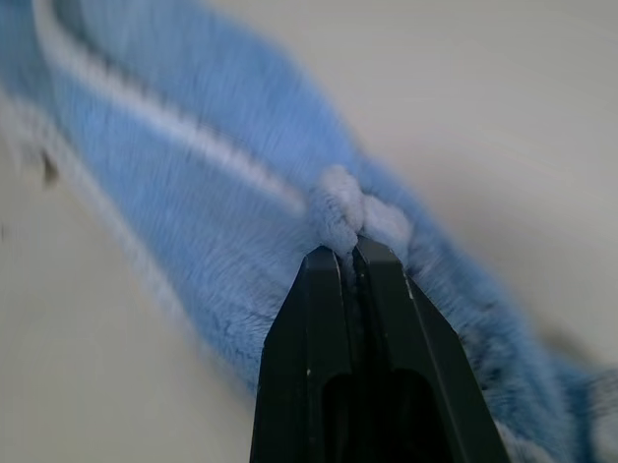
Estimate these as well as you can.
I want to know how far the surface at <176, 46> is from the surface at <270, 251>. Answer in cm.

~7.2 centimetres

Camera-wise, the surface at <390, 328> or the surface at <270, 251>, which is closer?

The surface at <390, 328>

What is the depth value of the surface at <143, 197> (cm)?

~11.1 centimetres

Is it the surface at <176, 46> or the surface at <419, 339> that's farther from the camera?

The surface at <176, 46>

i need the depth for the surface at <279, 236>
Answer in cm.

~10.2 centimetres

please estimate depth for the surface at <105, 252>
Answer in cm.

~11.3 centimetres

Determine the distance from the surface at <390, 328> to the surface at <105, 252>. Answer in cm.

~8.8 centimetres

